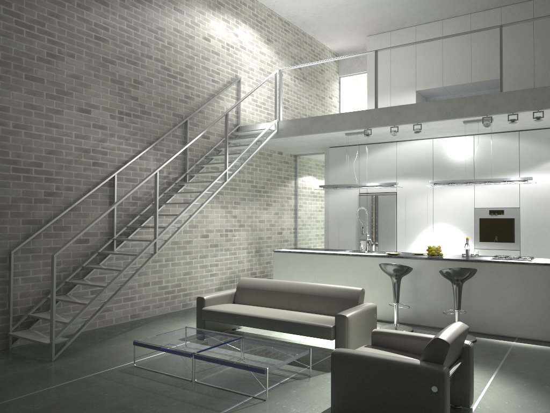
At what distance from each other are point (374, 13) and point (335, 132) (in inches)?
153

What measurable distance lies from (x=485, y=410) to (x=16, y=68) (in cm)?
605

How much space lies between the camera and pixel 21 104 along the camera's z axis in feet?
18.7

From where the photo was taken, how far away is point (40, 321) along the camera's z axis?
586 centimetres

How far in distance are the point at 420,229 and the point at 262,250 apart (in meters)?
3.17

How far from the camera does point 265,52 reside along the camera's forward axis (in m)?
10.0

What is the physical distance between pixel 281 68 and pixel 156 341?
24.0ft

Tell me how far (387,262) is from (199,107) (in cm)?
409

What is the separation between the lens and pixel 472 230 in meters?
8.23

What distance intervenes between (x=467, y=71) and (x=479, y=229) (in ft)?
13.3

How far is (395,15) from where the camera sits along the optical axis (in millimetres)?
10494

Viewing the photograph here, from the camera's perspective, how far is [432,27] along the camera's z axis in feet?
35.4

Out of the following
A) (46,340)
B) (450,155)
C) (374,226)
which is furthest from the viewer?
(374,226)

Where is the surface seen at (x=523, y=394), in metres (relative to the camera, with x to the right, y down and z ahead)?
(2.16, 1.64, 4.14)

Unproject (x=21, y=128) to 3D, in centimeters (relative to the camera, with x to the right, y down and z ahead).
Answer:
(-303, -93, 569)

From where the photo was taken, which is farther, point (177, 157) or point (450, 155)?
point (450, 155)

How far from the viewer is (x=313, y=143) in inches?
367

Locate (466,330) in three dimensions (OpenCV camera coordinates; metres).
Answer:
(1.48, 0.96, 3.67)

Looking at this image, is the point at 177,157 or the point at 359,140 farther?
the point at 359,140

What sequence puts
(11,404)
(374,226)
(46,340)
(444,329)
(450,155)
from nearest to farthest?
(444,329), (11,404), (46,340), (450,155), (374,226)

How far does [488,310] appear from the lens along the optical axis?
630cm

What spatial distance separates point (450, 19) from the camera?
10586 mm

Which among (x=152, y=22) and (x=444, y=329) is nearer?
(x=444, y=329)
